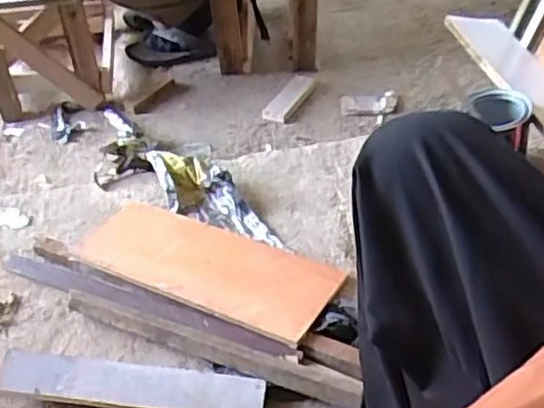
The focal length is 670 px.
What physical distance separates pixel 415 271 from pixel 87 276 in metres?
0.667

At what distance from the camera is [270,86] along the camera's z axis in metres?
1.493

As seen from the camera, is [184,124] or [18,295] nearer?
[18,295]

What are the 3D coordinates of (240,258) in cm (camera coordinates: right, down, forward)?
(-5.0, 8.7, 104.6)

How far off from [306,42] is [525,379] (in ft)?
3.980

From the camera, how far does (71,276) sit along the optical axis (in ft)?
3.410

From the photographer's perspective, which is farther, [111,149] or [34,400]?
[111,149]

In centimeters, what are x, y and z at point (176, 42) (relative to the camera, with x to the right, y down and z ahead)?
(-22.0, -36.3, 156.8)

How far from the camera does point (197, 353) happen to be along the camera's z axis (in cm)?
89.4

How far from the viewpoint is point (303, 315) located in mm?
933

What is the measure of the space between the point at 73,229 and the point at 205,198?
22.6cm

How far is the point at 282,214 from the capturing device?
3.707 feet

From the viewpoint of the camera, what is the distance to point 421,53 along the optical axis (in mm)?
1628

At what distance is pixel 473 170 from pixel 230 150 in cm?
87.1

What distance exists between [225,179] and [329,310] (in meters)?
0.323

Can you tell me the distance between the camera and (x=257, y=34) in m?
1.484

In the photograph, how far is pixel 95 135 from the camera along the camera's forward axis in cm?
138.8

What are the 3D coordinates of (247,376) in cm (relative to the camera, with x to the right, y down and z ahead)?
(-3.3, 22.6, 86.1)

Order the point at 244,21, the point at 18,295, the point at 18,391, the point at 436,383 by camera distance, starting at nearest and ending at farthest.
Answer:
the point at 436,383 → the point at 18,391 → the point at 18,295 → the point at 244,21

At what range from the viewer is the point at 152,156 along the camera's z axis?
1201 millimetres

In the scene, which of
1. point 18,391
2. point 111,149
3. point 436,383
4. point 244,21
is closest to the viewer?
point 436,383

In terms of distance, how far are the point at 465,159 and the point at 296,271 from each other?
568 mm
